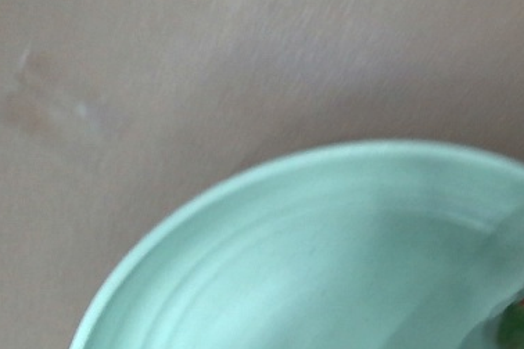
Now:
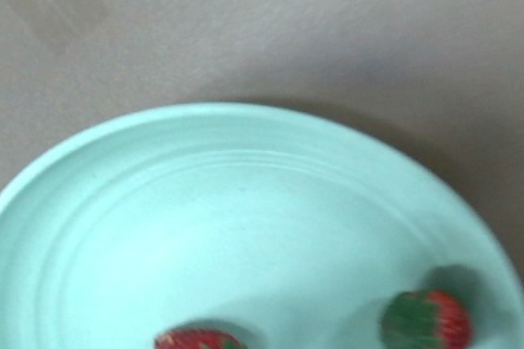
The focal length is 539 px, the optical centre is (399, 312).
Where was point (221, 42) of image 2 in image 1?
[250, 106]
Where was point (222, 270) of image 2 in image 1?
[315, 343]
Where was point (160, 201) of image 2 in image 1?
[233, 291]
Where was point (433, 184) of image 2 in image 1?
[518, 173]
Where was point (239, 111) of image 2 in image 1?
[298, 163]
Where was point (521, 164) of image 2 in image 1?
out of view
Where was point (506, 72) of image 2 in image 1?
out of view
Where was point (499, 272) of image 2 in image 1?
out of view
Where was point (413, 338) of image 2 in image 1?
out of view
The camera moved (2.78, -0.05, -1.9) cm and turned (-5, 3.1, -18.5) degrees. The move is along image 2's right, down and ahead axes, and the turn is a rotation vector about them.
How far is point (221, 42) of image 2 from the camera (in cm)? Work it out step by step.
In image 1: (250, 106)
Lens distortion: small
With the camera's turn undone = (250, 106) rotated by (5, -3.1, 18.5) degrees = (297, 3)
Shift in x = 297 - 221 = 76 px
Pixels from centre = 297 - 399 = -102 px
Depth = (focal length · move right - pixels from centre · move ahead) / shift = (539 · 2.78 - (-102) · (-1.9)) / 76 = (1498.42 - 193.8) / 76 = 1304.62 / 76 = 17.2 cm
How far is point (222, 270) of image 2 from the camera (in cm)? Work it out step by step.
In image 1: (315, 343)
Lens distortion: small
With the camera's turn undone = (315, 343) rotated by (5, -3.1, 18.5) degrees = (287, 264)
Shift in x = 287 - 222 = 65 px
Pixels from centre = 287 - 399 = -112 px
Depth = (focal length · move right - pixels from centre · move ahead) / shift = (539 · 2.78 - (-112) · (-1.9)) / 65 = (1498.42 - 212.8) / 65 = 1285.62 / 65 = 19.8 cm
